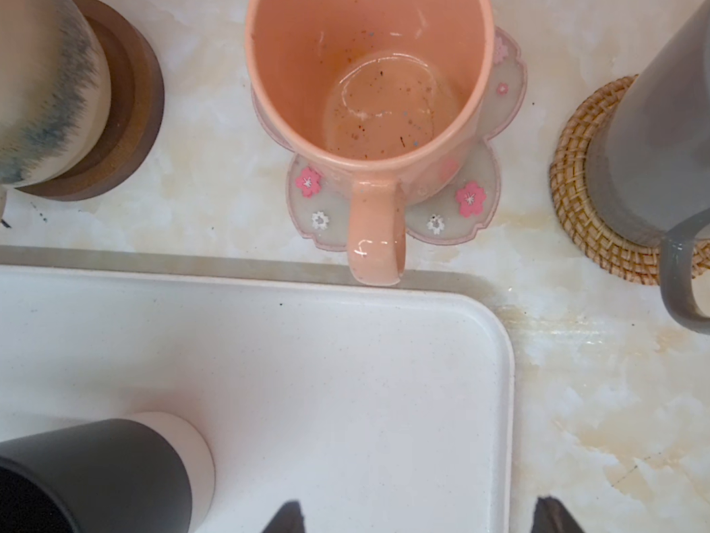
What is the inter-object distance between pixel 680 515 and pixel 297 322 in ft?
0.733

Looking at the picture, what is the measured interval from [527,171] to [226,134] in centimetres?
17.1

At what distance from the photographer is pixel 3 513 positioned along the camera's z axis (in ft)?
0.705

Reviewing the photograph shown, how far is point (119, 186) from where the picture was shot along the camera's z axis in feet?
0.917

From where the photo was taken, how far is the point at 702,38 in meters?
0.120

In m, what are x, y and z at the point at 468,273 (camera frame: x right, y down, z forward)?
(0.064, 0.003, 0.242)

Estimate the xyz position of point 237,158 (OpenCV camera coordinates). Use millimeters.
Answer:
(-64, -57, 269)

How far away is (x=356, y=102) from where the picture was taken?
0.247 meters

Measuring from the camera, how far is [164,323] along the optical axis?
266 mm

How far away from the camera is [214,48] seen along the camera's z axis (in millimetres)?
277

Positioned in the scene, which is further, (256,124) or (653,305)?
(256,124)

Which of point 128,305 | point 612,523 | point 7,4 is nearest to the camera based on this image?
point 7,4

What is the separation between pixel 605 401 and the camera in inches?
8.85

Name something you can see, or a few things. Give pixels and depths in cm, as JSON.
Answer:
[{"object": "dark brown coaster", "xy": [129, 112], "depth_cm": 26.9}, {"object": "rattan coaster", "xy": [578, 189], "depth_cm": 22.9}, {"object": "peach cup", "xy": [367, 57], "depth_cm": 24.3}]

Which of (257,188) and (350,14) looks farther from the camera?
(257,188)

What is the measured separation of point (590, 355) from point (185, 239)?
0.232 m

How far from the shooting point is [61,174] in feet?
0.831

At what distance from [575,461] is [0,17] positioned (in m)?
0.313
